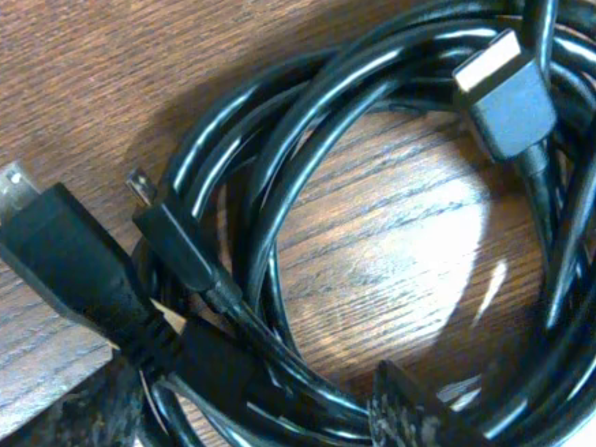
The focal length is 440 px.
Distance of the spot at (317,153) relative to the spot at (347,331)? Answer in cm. 5.4 cm.
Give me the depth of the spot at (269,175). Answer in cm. 9.8 cm.
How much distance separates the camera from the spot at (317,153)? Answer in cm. 9.8 cm.
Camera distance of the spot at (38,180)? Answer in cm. 10.4 cm.
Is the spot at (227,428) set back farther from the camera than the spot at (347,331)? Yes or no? No.
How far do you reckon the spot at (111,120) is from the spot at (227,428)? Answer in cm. 7.9 cm.
